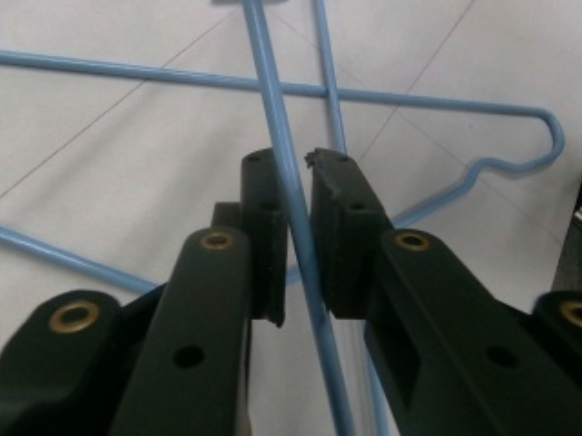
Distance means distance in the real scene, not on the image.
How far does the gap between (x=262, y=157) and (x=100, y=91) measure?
86 mm

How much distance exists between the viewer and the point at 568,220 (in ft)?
0.70

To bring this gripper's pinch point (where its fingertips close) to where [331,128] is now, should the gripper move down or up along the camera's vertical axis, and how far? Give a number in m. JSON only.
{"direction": "up", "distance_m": 0.037}

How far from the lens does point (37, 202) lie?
0.425 feet

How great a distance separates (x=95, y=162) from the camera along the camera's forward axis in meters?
0.14

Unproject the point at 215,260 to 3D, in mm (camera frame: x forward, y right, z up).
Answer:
(72, -14, -8)

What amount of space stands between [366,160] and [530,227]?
9.2 cm

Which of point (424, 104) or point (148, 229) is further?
point (424, 104)

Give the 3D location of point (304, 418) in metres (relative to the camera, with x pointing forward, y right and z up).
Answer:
(0.135, 0.004, -0.069)

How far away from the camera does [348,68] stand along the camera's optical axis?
0.20 meters

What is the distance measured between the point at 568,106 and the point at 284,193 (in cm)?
23.6

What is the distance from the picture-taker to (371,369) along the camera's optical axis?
0.488 feet

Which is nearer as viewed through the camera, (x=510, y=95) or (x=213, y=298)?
(x=213, y=298)

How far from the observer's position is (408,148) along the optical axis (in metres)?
0.20

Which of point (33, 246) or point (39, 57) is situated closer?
point (33, 246)

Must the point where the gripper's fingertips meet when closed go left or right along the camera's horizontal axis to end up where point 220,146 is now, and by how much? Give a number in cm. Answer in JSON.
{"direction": "left", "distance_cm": 2.7}

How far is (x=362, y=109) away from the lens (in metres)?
0.19

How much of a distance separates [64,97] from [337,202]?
0.12 m

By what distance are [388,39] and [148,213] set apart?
0.533ft

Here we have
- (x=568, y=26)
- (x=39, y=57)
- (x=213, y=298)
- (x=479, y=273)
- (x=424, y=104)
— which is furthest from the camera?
(x=568, y=26)

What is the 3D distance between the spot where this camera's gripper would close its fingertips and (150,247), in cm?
5.9

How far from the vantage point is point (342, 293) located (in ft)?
0.30

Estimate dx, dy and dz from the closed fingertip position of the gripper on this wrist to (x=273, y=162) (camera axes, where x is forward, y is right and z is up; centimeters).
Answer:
(0.0, -0.3, 1.1)

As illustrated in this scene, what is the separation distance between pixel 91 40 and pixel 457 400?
178 mm

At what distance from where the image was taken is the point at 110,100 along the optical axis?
0.15 meters

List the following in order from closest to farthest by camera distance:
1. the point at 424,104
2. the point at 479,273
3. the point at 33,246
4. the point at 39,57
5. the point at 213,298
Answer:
the point at 213,298, the point at 33,246, the point at 39,57, the point at 479,273, the point at 424,104

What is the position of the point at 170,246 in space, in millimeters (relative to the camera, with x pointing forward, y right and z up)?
(140, -44, -10)
